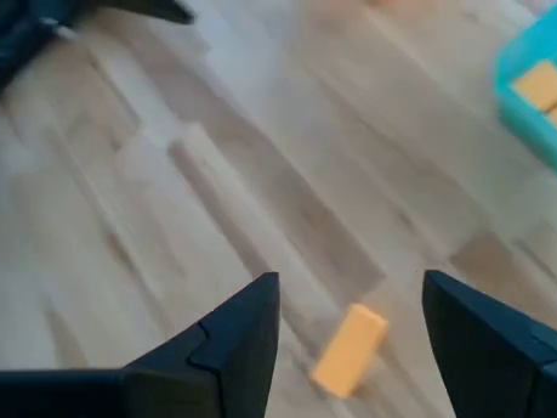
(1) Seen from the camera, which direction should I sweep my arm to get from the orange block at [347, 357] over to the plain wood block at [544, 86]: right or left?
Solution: Right.
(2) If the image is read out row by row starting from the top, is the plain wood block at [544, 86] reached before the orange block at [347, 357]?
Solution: Yes.
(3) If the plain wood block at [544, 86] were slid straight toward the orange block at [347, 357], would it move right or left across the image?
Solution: Left.
